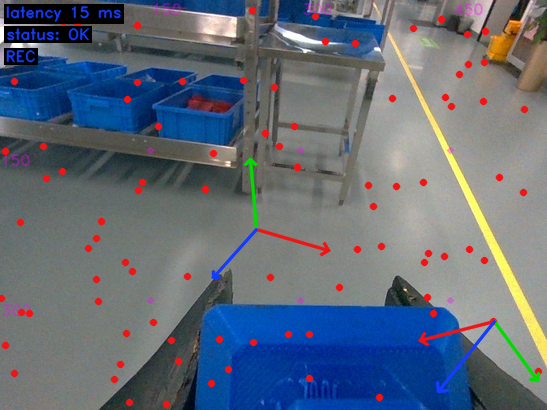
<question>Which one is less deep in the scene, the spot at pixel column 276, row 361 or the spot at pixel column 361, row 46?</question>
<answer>the spot at pixel column 276, row 361</answer>
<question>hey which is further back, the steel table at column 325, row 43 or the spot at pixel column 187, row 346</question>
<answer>the steel table at column 325, row 43</answer>
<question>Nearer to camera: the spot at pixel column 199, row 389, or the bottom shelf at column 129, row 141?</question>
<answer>the spot at pixel column 199, row 389</answer>
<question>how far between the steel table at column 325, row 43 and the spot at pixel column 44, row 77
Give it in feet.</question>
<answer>approx. 4.9 ft</answer>
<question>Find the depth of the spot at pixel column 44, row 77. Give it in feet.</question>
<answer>approx. 6.0 ft</answer>
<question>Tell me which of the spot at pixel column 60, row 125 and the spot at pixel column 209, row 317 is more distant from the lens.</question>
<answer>the spot at pixel column 60, row 125</answer>
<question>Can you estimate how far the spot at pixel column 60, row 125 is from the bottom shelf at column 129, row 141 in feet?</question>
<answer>approx. 1.1 ft</answer>
